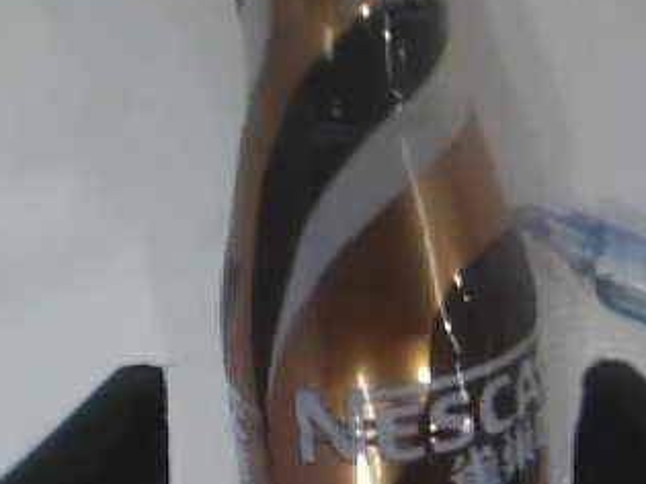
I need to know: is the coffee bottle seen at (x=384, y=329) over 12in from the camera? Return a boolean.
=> False
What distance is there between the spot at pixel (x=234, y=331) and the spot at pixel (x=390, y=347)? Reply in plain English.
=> 1.1in
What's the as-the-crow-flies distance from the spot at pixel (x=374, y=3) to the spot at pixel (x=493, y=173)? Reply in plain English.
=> They're about 1.4in apart.
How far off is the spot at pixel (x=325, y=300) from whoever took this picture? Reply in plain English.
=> Around 6.1in.
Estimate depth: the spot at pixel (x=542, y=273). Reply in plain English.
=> It's about 8.2in away.
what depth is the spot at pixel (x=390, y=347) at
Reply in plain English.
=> Looks like 6.1in.
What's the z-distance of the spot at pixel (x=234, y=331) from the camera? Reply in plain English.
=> Roughly 6.6in.
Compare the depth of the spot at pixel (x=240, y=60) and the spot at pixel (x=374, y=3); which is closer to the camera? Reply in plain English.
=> The spot at pixel (x=374, y=3) is closer to the camera.
